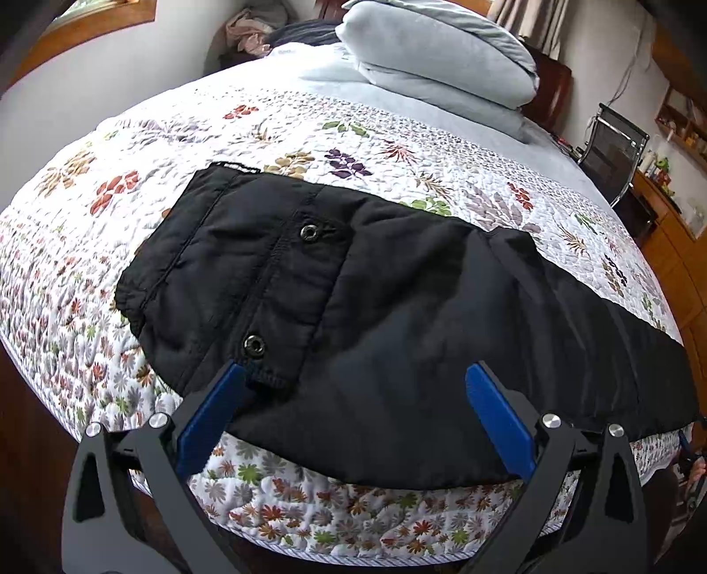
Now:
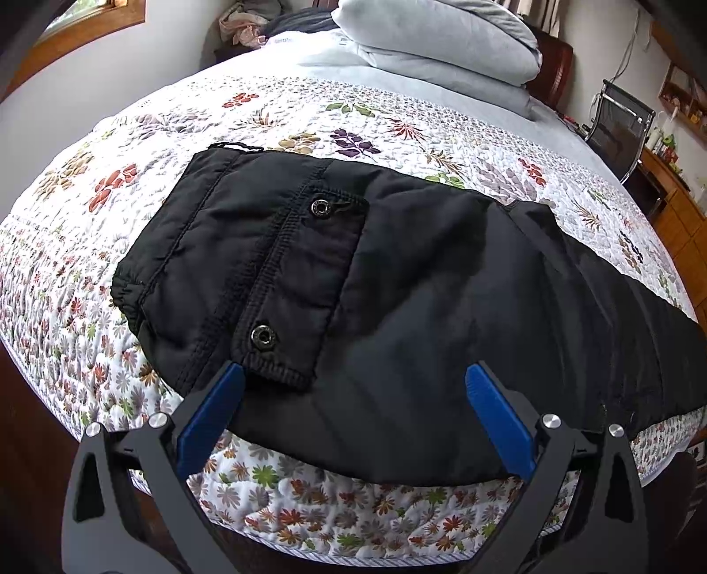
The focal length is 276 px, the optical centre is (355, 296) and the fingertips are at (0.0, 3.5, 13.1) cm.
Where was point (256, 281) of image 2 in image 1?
[248, 295]
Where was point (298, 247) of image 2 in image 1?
[287, 267]
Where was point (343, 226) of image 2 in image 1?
[329, 250]
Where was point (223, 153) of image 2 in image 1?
[223, 173]
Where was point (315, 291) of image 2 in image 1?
[301, 308]
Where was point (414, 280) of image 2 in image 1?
[393, 301]
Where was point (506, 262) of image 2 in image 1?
[481, 288]
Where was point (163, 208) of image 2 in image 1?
[165, 221]
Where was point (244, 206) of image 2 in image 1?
[240, 226]
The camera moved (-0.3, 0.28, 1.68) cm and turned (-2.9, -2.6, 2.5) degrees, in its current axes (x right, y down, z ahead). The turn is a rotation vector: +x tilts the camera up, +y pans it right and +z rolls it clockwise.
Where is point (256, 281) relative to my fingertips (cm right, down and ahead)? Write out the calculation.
Match in image 1: (248, 295)
Lens distortion: small
Corrected for the turn = (248, 295) rotated by (2.9, 2.6, -2.5) degrees = (262, 285)
Disparity in x = 262 - 256 = 6 px, too small to triangulate
Depth by eye ~ 13.8 cm
Right of the camera ~ -5.2 cm
Down from the camera ~ -0.8 cm
From the fingertips = (right, down, depth) - fingertips = (-5.2, -0.8, 13.8) - (0.0, 3.5, 13.1) = (-5.2, -4.3, 0.7) cm
Is that point where the fingertips would close? no
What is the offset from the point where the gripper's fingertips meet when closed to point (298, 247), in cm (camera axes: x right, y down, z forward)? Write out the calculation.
Match in image 1: (287, 267)
Lens distortion: small
Corrected for the turn = (287, 267) rotated by (2.9, 2.6, -2.5) degrees = (298, 256)
Disparity in y = 256 - 247 = 9 px, too small to triangulate
Depth by eye ~ 15.3 cm
Right of the camera ~ -3.3 cm
Down from the camera ~ -2.8 cm
From the fingertips = (right, down, depth) - fingertips = (-3.3, -2.8, 15.3) - (0.0, 3.5, 13.1) = (-3.3, -6.3, 2.2) cm
Is that point where the fingertips would close? no
